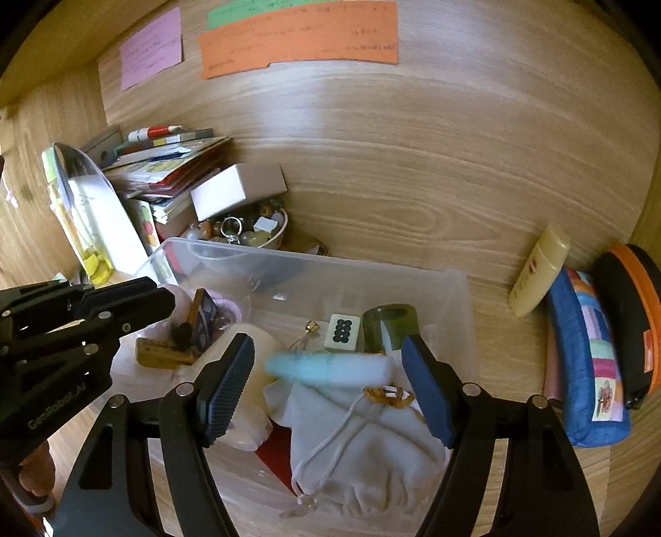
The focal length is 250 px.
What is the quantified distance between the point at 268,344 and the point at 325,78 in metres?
0.222

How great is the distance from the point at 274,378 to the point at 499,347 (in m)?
0.204

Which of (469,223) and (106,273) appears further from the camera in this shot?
(106,273)

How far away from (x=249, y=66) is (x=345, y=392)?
0.931 feet

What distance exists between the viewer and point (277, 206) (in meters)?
0.262

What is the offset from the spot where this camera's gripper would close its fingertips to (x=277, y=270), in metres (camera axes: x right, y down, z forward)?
(-0.039, -0.039, 0.066)

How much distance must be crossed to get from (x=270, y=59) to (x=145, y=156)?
166mm

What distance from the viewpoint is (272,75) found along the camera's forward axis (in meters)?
0.186

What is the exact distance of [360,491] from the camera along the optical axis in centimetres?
7.8

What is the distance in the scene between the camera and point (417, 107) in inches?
6.79

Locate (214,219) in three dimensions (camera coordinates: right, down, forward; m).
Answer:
(-0.112, -0.055, 0.234)

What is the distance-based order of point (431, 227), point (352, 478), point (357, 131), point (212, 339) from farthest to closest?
point (431, 227) → point (357, 131) → point (212, 339) → point (352, 478)

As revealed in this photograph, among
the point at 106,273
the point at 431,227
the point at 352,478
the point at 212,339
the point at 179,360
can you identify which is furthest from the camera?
the point at 106,273

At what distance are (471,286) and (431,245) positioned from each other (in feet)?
0.222

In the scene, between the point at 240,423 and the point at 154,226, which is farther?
the point at 154,226

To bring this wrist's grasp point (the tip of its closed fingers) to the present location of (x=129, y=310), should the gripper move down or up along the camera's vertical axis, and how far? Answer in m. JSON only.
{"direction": "up", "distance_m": 0.018}

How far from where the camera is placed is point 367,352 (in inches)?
6.86

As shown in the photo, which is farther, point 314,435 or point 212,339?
point 212,339

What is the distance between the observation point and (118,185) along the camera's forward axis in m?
0.186

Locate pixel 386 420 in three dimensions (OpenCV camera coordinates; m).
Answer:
(0.027, 0.066, 0.100)

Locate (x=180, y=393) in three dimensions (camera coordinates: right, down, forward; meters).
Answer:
(-0.049, 0.040, 0.069)

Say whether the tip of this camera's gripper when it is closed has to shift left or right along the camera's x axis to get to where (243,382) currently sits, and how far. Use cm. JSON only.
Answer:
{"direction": "left", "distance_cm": 3.7}

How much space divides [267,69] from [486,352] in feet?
1.108

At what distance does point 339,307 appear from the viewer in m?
0.204

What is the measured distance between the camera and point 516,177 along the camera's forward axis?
17.5 cm

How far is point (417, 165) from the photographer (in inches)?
8.23

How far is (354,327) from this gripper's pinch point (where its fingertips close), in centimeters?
7.4
